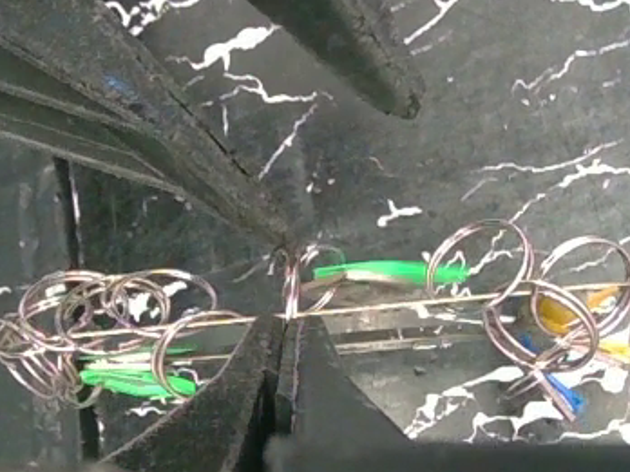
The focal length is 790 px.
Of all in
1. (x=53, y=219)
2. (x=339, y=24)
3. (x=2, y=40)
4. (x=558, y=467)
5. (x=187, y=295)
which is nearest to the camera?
(x=558, y=467)

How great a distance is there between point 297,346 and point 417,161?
173 mm

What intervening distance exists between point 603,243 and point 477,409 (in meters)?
0.069

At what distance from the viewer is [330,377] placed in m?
0.108

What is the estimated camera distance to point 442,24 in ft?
0.980

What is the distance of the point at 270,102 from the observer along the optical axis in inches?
12.38

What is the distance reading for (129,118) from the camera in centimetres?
13.5

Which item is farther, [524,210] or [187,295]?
[187,295]

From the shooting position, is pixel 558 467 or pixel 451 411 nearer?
pixel 558 467

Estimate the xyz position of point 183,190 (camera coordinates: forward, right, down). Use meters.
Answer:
(0.158, -0.026, -0.009)

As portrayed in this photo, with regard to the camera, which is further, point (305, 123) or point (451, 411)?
point (305, 123)

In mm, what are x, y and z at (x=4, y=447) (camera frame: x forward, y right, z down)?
(316, -125, 85)

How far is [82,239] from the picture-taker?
32.7 cm

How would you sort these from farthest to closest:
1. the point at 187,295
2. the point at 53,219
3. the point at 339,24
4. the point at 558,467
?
the point at 53,219
the point at 187,295
the point at 339,24
the point at 558,467

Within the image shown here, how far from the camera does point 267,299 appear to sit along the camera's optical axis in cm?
29.3

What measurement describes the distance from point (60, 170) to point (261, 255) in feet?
0.351

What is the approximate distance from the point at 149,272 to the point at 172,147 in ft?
0.593

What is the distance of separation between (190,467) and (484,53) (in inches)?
9.55

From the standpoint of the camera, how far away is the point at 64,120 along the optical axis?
0.542 ft

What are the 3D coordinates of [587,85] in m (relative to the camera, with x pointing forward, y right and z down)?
(0.274, 0.096, -0.053)

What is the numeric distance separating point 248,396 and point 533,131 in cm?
20.4

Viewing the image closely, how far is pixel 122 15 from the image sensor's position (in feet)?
1.152

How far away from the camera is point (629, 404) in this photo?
24.3cm
